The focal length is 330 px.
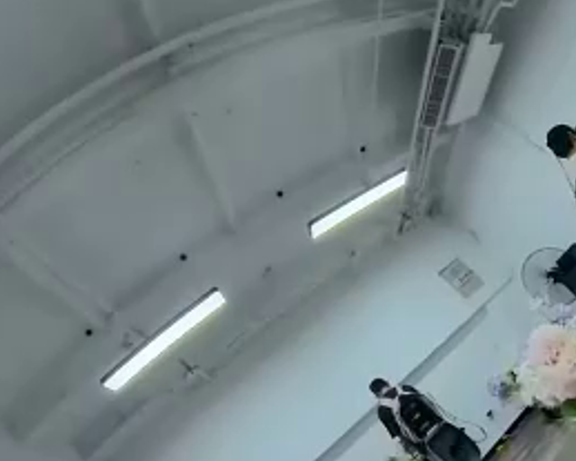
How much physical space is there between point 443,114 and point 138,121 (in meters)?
2.455

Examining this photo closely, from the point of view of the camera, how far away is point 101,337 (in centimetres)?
290.8

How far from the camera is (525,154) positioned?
3063 millimetres

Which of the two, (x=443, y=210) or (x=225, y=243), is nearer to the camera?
(x=225, y=243)

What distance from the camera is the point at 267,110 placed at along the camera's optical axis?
2.813 meters

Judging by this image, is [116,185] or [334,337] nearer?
[116,185]

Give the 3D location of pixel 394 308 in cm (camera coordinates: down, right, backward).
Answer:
(89.3, 124.6, -383.2)

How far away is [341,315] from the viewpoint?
3901mm

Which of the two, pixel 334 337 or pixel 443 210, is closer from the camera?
pixel 334 337

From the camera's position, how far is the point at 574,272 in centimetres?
238.2

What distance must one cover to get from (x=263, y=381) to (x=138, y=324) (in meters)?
1.456

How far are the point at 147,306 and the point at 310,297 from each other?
6.066 feet

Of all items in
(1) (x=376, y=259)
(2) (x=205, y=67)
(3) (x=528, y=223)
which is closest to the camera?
(2) (x=205, y=67)

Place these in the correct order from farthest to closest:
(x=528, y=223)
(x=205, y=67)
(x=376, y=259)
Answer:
(x=376, y=259)
(x=528, y=223)
(x=205, y=67)

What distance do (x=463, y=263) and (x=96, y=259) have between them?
3.978m

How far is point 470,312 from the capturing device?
3617 mm

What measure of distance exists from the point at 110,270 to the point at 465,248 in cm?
402.8

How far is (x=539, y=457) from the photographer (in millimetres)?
1746

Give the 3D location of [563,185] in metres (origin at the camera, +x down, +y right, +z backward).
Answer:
(-0.658, 2.645, -2.761)

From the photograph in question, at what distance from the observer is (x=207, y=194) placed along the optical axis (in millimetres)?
2961

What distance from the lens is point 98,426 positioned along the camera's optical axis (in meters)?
3.300

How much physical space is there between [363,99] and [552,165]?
195.8 centimetres

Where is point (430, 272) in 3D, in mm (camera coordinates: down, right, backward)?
(472, 1774, -4039)
